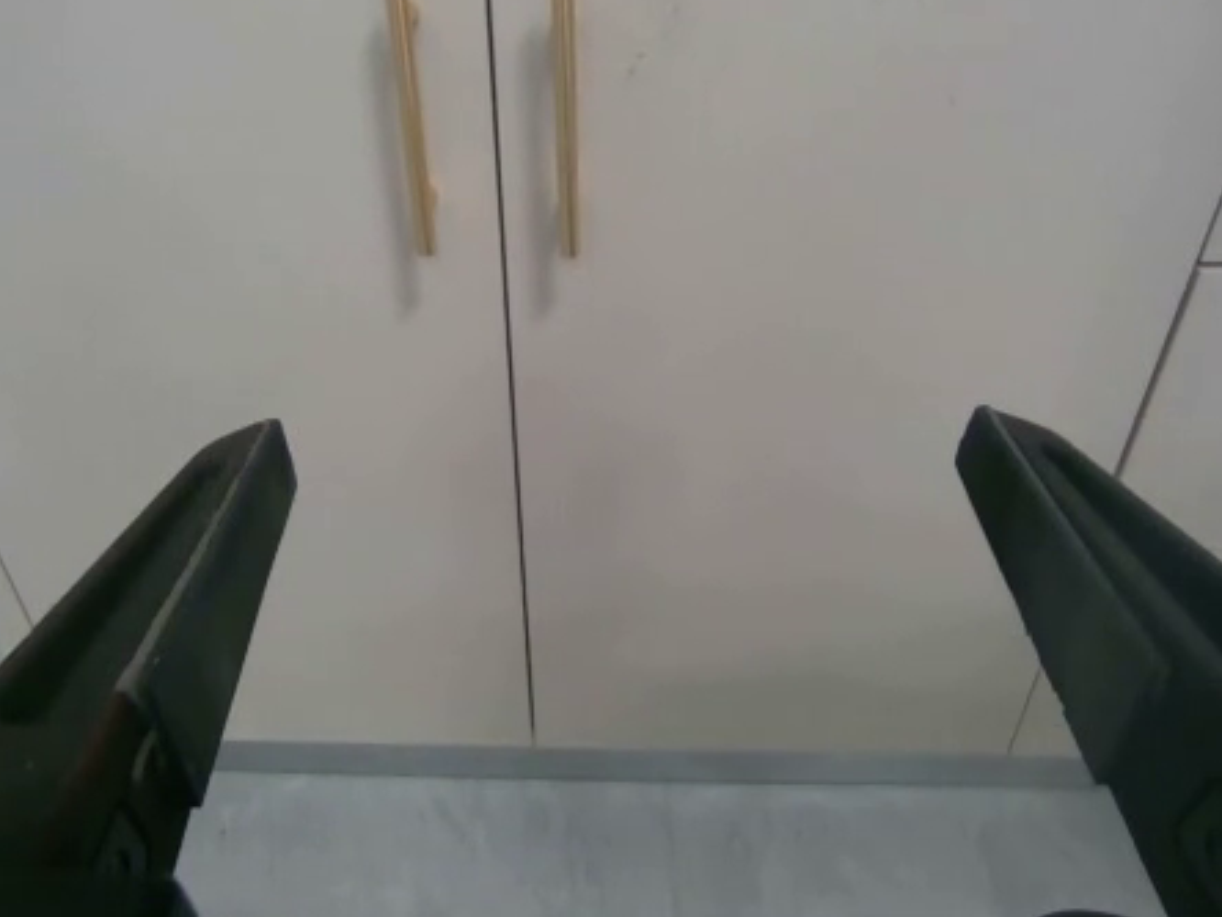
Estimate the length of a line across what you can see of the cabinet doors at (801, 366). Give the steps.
Real span ≈ 37.3 cm
Opposite edges: (516, 366), (1151, 366)
Apparent span = 1151 − 516 = 635 px
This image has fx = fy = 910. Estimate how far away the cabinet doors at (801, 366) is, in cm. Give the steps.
Depth = focal length × real span / apparent span = 910 × 37.3 / 635 = 53.5 cm
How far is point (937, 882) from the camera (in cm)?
74.5
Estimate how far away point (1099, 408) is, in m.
0.543
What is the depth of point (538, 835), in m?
0.784
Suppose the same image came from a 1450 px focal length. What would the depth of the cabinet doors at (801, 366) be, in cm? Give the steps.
Depth = focal length × real span / apparent span = 1450 × 37.3 / 635 = 85.2 cm
